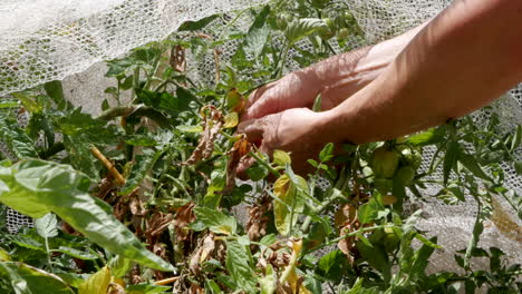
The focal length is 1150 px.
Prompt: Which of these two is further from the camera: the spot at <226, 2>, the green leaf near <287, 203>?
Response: The spot at <226, 2>.

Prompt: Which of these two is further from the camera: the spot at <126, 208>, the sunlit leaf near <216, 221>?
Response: The spot at <126, 208>.

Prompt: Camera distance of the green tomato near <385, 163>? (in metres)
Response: 1.59 m.

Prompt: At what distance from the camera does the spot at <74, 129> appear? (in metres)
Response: 1.50 m.

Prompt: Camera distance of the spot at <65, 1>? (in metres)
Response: 1.64 m.

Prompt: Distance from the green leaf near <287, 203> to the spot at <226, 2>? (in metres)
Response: 0.39 m.

